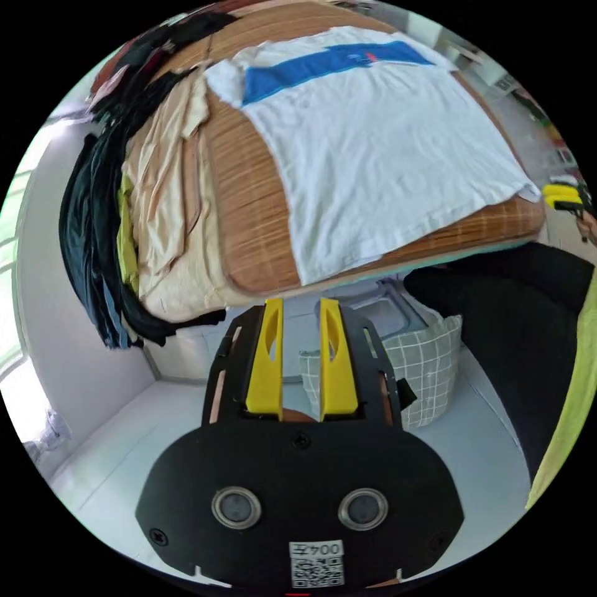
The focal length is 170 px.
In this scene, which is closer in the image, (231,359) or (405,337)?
(231,359)

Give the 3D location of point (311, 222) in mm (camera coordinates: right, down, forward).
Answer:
(15, -125, 251)

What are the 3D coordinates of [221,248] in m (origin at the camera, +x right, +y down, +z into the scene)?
(-0.148, -0.103, 0.295)

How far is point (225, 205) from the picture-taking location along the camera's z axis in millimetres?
292

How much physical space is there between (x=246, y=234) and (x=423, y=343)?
428mm

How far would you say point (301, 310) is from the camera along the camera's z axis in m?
1.057

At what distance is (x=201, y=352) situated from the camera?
50.38 inches

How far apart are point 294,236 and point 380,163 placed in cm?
19.5

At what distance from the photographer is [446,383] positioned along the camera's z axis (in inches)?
13.29

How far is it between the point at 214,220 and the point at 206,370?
1413 mm

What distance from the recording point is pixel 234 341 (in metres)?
0.086

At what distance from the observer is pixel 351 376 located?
0.236 ft

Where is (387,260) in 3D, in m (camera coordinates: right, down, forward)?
(0.133, -0.068, 0.249)

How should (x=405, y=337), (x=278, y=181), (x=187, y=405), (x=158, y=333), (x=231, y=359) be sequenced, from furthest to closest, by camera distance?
(x=187, y=405) → (x=158, y=333) → (x=405, y=337) → (x=278, y=181) → (x=231, y=359)

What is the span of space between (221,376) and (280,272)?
0.227 m

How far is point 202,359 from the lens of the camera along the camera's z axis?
1.294 metres

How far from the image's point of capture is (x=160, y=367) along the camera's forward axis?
59.10 inches

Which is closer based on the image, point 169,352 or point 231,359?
point 231,359

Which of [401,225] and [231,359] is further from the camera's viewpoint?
[401,225]

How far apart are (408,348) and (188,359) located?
5.428 feet

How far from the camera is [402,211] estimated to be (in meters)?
0.212

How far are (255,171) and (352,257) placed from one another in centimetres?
24.6

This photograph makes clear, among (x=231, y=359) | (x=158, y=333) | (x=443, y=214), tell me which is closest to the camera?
(x=231, y=359)
